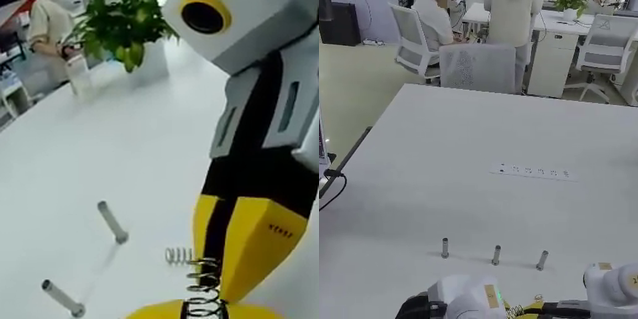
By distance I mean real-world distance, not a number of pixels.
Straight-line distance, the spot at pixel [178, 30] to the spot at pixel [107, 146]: 40.0cm.
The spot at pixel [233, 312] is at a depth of 8.9cm.
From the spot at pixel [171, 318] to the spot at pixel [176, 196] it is 25.4cm.
